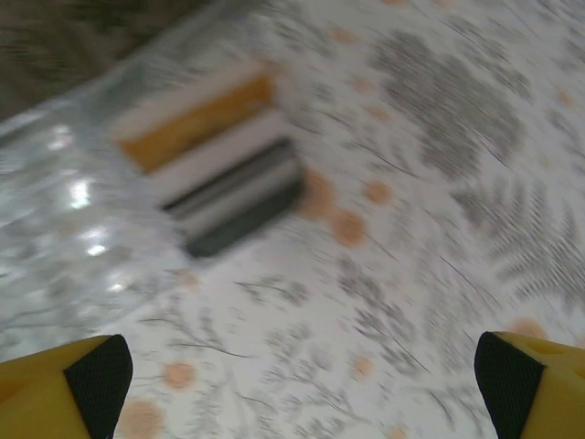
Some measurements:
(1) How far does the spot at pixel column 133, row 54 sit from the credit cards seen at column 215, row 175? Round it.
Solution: About 20 cm apart.
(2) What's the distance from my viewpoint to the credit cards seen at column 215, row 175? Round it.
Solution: Roughly 20 cm from the viewpoint.
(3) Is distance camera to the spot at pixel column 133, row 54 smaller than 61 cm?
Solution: yes
